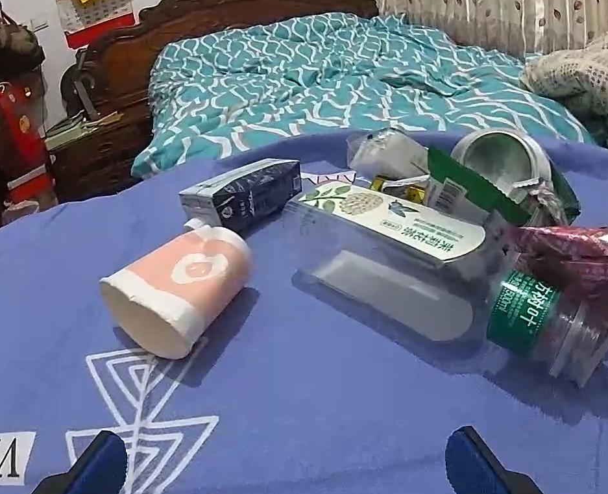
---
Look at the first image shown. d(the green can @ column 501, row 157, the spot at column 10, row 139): 1.894 meters
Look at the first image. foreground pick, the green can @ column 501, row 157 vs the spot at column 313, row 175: the green can @ column 501, row 157
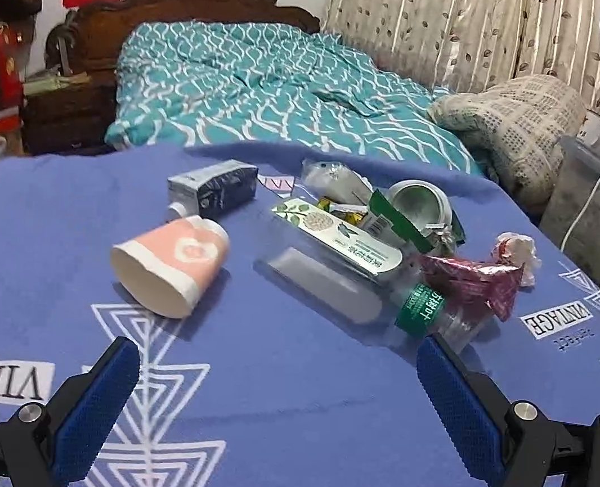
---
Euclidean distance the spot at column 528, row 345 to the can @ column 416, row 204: 0.196 meters
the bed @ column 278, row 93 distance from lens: 1.098 meters
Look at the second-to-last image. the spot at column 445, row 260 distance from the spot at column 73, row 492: 0.178 meters
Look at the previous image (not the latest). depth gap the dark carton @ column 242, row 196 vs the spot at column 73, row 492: 0.278 meters
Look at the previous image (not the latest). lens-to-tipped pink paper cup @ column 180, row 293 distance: 0.219 meters
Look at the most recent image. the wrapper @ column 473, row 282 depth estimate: 0.234 meters
